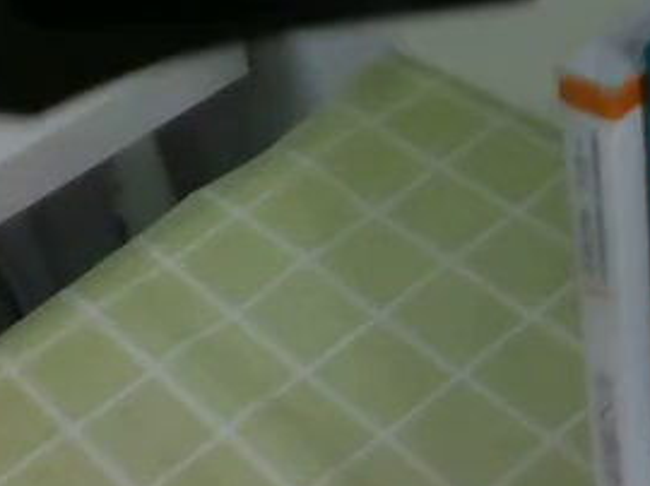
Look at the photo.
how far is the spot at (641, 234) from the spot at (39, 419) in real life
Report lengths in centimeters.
~39 centimeters

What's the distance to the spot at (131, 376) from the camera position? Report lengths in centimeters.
~61 centimeters

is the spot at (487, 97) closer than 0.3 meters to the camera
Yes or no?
no

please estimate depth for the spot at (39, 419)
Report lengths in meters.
~0.60 meters

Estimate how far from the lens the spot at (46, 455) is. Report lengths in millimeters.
~586 millimeters

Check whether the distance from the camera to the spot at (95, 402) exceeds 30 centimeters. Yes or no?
yes

